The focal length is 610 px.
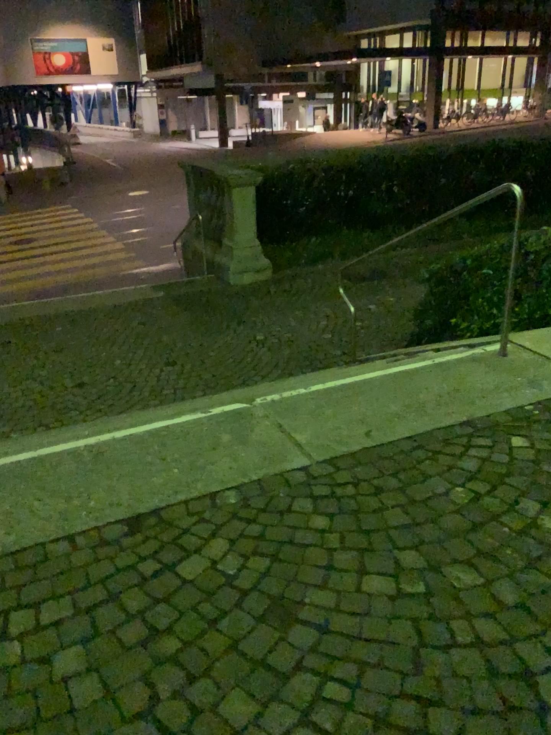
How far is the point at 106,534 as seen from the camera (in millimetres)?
2236

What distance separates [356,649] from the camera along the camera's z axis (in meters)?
1.72

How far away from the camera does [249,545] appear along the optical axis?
84.4 inches

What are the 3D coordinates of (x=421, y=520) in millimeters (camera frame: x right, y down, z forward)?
(541, 587, 2240)

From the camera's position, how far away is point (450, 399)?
3.11 metres

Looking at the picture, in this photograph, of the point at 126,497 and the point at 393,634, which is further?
the point at 126,497

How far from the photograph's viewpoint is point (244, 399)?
3.21 m

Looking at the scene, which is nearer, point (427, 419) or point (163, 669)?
point (163, 669)

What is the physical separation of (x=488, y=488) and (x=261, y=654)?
115 cm

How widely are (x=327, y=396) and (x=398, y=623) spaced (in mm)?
1513

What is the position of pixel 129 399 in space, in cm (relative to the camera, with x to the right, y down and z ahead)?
(-117, 32, 493)

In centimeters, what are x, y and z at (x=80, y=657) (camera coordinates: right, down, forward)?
(-55, 84, 172)

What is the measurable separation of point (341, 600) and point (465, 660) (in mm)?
391

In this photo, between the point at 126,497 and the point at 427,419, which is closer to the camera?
the point at 126,497

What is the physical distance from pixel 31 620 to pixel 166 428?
3.94 feet

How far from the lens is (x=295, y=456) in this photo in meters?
2.68

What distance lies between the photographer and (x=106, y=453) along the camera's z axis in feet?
9.06

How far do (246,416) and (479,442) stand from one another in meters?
1.09

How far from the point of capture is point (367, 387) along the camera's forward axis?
329 cm

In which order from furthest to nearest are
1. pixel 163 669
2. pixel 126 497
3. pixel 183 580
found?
pixel 126 497 > pixel 183 580 > pixel 163 669

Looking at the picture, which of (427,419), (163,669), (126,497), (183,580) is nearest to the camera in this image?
(163,669)

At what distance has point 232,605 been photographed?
6.18ft

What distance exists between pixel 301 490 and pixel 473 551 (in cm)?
69
